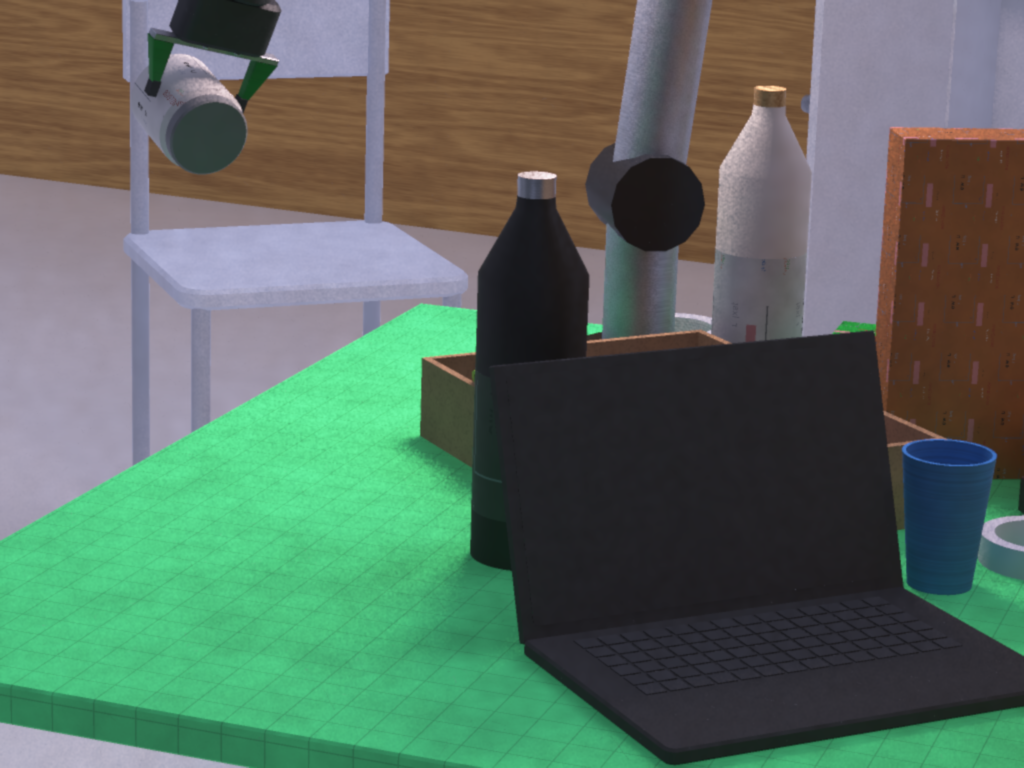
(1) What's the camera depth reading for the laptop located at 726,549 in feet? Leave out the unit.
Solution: 6.6
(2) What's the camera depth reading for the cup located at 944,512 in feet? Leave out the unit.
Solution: 6.8
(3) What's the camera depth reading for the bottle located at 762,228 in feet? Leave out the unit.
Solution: 8.3
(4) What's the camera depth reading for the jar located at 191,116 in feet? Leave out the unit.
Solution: 8.1
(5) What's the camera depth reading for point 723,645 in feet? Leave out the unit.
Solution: 6.4
